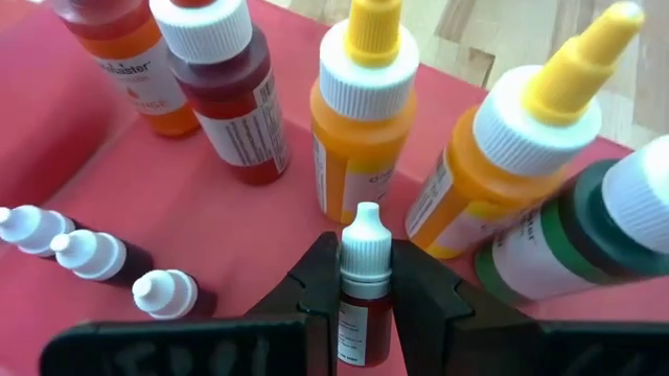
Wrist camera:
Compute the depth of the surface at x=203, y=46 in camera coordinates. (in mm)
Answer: The surface at x=203, y=46 sits about 101 millimeters away.
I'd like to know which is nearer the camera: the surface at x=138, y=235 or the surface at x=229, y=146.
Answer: The surface at x=229, y=146 sits closer.
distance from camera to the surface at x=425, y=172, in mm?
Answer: About 183 millimeters.
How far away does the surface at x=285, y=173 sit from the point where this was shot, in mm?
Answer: The camera is 182 millimeters from the surface at x=285, y=173.
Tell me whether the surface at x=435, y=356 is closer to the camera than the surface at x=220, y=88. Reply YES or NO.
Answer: YES
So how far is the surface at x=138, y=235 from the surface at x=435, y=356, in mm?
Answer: It's about 156 millimeters.
